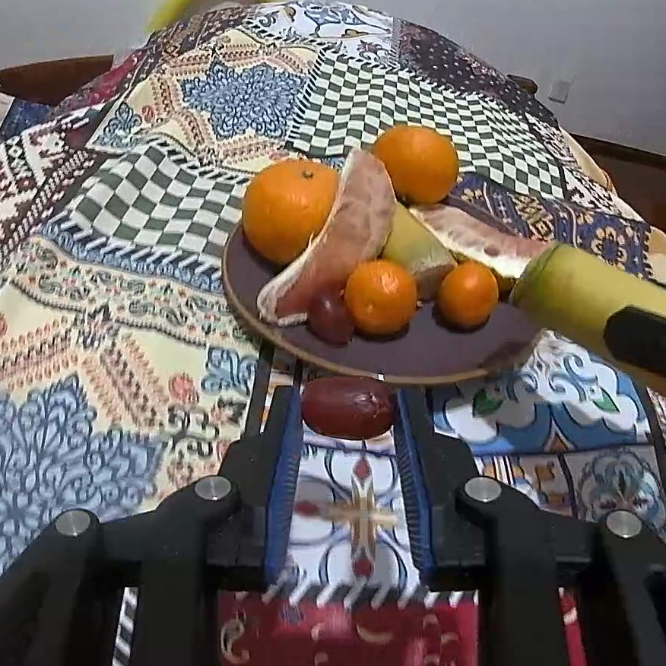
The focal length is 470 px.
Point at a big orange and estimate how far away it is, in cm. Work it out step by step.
Pixel: (288, 198)
Opposite edges: (259, 253), (310, 161)
Span in pixels = sqrt((310 - 259)**2 + (253 - 161)**2) = 105 px
Actual span ~ 6.0 cm
Distance = focal length * actual span / span in pixels = 470 * 6.0 / 105 = 26.9 cm
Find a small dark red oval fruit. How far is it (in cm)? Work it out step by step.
Pixel: (343, 407)
Opposite edges: (348, 377), (348, 439)
Span in pixels = 439 - 377 = 62 px
Actual span ~ 1.6 cm
Distance = focal length * actual span / span in pixels = 470 * 1.6 / 62 = 12.1 cm
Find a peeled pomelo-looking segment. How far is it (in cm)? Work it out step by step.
Pixel: (356, 229)
Opposite edges: (284, 325), (386, 170)
Span in pixels = sqrt((386 - 284)**2 + (325 - 170)**2) = 186 px
Actual span ~ 9.9 cm
Distance = focal length * actual span / span in pixels = 470 * 9.9 / 186 = 25.0 cm
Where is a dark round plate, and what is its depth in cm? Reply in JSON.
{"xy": [432, 353], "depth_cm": 23.1}
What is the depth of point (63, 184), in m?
0.277
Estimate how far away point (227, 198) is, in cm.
31.5
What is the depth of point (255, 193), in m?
0.251
